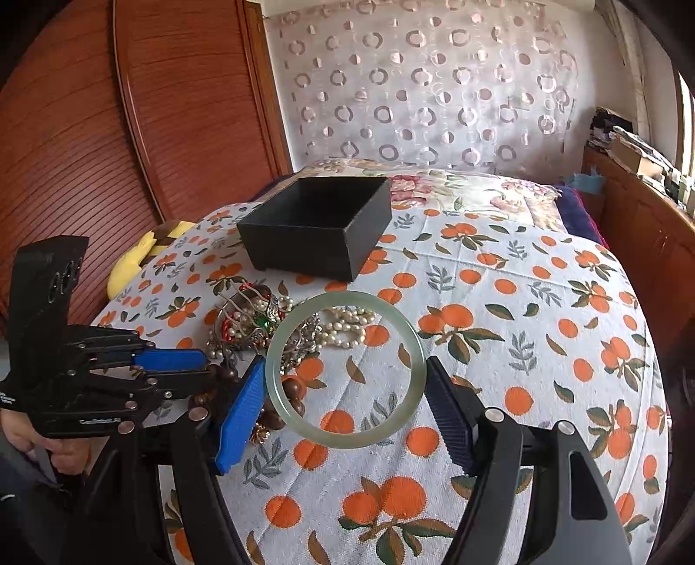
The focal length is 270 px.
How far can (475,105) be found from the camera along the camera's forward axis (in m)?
1.391

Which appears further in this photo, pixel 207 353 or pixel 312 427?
pixel 207 353

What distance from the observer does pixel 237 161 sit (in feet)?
3.474

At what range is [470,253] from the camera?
0.254 meters

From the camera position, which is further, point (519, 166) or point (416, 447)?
point (519, 166)

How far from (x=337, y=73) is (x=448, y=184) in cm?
142.4

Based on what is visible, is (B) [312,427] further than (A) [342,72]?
No

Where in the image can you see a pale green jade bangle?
(345,370)

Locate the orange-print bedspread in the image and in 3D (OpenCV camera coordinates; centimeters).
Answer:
(521,348), at (13.0, 4.1, 16.4)

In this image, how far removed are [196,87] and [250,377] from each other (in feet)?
3.931

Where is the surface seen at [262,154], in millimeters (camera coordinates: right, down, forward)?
(-433, -713, 1201)

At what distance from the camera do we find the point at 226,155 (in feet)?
3.235

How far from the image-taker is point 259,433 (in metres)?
0.146

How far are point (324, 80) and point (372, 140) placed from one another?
0.663m

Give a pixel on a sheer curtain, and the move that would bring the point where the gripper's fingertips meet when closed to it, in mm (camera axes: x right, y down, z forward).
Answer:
[426, 87], offset (573, -1511, 1306)

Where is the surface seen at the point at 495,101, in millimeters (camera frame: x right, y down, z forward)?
(1051, -1352, 1300)

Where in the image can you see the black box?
[317, 226]

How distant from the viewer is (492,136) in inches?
58.78

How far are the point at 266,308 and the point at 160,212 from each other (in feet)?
2.845

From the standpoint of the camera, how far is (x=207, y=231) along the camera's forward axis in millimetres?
404

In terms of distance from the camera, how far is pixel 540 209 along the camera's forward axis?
2.757 ft
